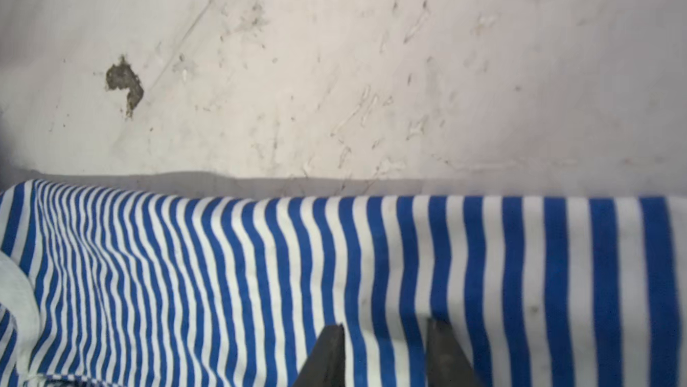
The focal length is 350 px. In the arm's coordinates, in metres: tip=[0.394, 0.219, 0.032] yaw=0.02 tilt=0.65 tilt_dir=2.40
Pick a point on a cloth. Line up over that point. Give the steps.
Cloth: at (661, 326)
Where the gripper would land: (388, 328)
Offset right in the picture ≈ 0.062 m
Offset up in the picture ≈ 0.015 m
Picture right, in the arm's axes = (cos(yaw), sin(yaw)) = (cos(0.02), sin(0.02)) = (1.000, 0.020)
Picture up, in the arm's axes = (-sin(yaw), cos(yaw)) = (-0.020, 1.000)
Move = offset right × picture right + offset up × picture up = 0.062 × (1.000, 0.020) + 0.015 × (-0.020, 1.000) = (0.062, 0.016) m
Goal = tip + move = (0.394, 0.219) + (0.062, 0.016) = (0.456, 0.235) m
Distance to move = √(0.062² + 0.016²) = 0.064 m
Lined up before moving (within 0.02 m)? 0.064 ≥ 0.02, so no
